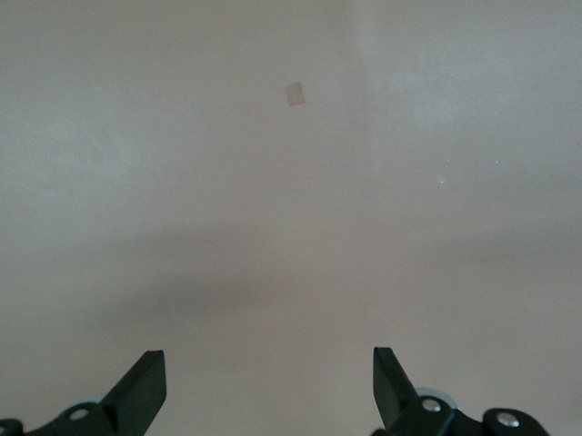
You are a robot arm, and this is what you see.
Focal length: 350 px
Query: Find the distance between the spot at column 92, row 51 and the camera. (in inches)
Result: 19.1
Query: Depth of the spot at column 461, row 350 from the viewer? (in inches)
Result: 22.1
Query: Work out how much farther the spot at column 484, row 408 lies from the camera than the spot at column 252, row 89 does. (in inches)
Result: 3.6
